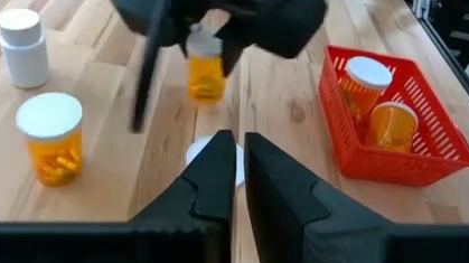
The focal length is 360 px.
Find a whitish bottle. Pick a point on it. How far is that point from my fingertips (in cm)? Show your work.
Where the fingertips would meet: at (243, 151), depth ≈ 11.0 cm
Whitish bottle: at (22, 48), depth ≈ 33.5 cm
Ahead = object depth - fingertip depth = 33.5 - 11.0 = 22.5 cm
Right of the fingertips ≈ -18.4 cm
Down from the fingertips ≈ -5.5 cm
Distance = √(ahead² + right² + down²) = √(22.5² + (-18.4)² + (-5.5)²) = 29.6 cm
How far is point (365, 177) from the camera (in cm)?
34.2
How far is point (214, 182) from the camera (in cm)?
7.2
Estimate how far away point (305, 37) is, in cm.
24.7
